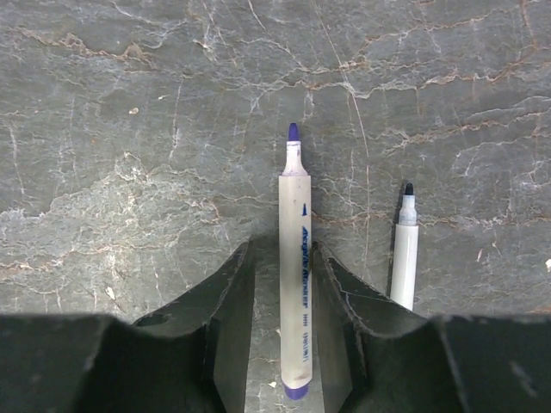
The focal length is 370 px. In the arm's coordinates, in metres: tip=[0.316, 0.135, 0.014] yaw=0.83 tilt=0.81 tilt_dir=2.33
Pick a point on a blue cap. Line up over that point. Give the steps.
Blue cap: pixel (295, 393)
Where the gripper would land: (283, 249)
Error right in the picture ≈ 0.004 m
Error up in the picture ≈ -0.061 m
Picture right, in the arm's axes = (cos(yaw), sin(yaw)) = (cos(0.83), sin(0.83)) = (0.675, 0.738)
Picture up, in the arm's axes = (-sin(yaw), cos(yaw)) = (-0.738, 0.675)
Move = error right · picture right + error up · picture up = 0.004 · (0.675, 0.738) + (-0.061) · (-0.738, 0.675) = (0.048, -0.038) m
Goal = tip + move = (0.316, 0.135) + (0.048, -0.038) = (0.364, 0.097) m
Distance to move = √(0.048² + (-0.038)²) = 0.061 m
Already lined up (within 0.02 m)? 0.061 ≥ 0.02, so no
